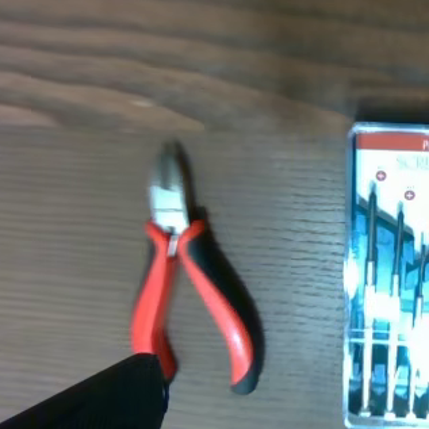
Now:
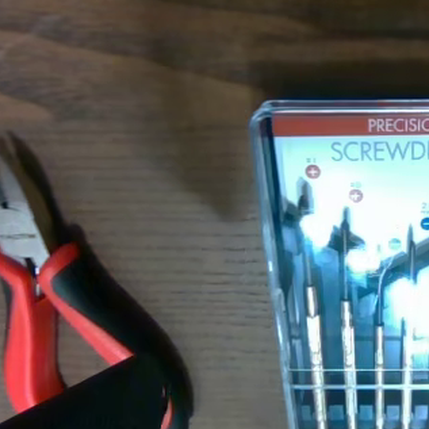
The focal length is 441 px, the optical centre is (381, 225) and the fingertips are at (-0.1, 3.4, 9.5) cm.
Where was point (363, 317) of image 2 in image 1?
[407, 288]
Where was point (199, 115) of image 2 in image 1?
[306, 132]
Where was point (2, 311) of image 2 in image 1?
[141, 270]
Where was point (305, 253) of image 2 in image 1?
[369, 236]
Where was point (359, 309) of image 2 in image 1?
[405, 281]
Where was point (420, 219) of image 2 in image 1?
out of view
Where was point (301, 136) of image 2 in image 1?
[375, 149]
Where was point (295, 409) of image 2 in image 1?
[347, 366]
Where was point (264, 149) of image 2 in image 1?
[349, 157]
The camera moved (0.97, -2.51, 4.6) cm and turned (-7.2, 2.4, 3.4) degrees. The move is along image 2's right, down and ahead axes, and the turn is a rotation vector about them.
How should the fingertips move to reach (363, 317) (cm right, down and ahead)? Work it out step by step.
Match in image 1: (407, 288)
Lens distortion: small
Corrected for the turn = (407, 288) rotated by (7.2, -2.4, -3.4) degrees = (390, 231)
Shift in y = 231 - 317 = -86 px
Pixels from centre = 231 - 225 = 6 px
Depth = (focal length × move down - pixels from centre × move ahead) / shift = (441 × (-2.51) - 6 × 4.6) / (-86) = (-1106.91 - 27.6) / (-86) = -1134.51 / (-86) = 13.2 cm
Right of the camera = (x - centre x) × depth / focal length = (363 - 381) × 13.2 / 441 = -0.5 cm
Down from the camera = (y - centre y) × depth / focal length = (317 - 225) × 13.2 / 441 = 2.8 cm
Offset = (right, down, depth) - fingertips = (-0.5, 2.8, 13.2) - (-0.1, 3.4, 9.5) = (-0.4, -0.6, 3.7) cm
Is that point where the fingertips would close? no
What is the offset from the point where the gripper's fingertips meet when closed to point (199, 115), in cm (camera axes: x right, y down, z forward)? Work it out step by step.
Match in image 1: (306, 132)
Lens distortion: small
Corrected for the turn = (306, 132) rotated by (7.2, -2.4, -3.4) degrees = (277, 77)
Shift in x = 277 - 199 = 78 px
Pixels from centre = 277 - 381 = -104 px
Depth = (focal length × move right - pixels from centre × move ahead) / shift = (441 × 0.97 - (-104) × 4.6) / 78 = (427.77 - (-478.4)) / 78 = 906.17 / 78 = 11.6 cm
Right of the camera = (x - centre x) × depth / focal length = (199 - 381) × 11.6 / 441 = -4.8 cm
Down from the camera = (y - centre y) × depth / focal length = (115 - 225) × 11.6 / 441 = -2.9 cm
Offset = (right, down, depth) - fingertips = (-4.8, -2.9, 11.6) - (-0.1, 3.4, 9.5) = (-4.7, -6.3, 2.1) cm
Is that point where the fingertips would close? no
